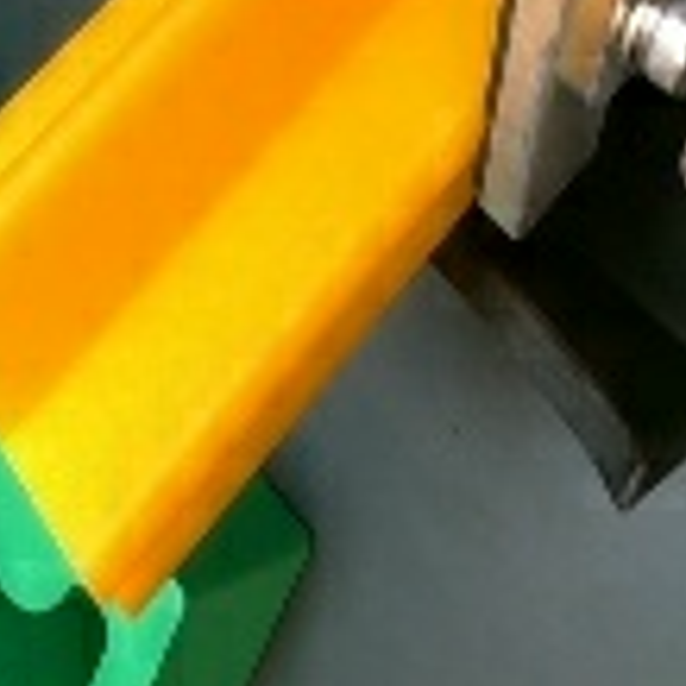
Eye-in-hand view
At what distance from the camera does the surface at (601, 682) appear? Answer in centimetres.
Around 21.2 cm.

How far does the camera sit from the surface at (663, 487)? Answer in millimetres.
About 203 mm from the camera.

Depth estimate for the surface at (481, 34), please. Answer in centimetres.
The depth is 13.8 cm.

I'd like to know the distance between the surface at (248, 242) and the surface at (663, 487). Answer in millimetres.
Straight line: 110 mm.

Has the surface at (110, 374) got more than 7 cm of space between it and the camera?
Yes.

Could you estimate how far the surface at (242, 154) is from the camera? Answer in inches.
It's roughly 5.2 in from the lens.

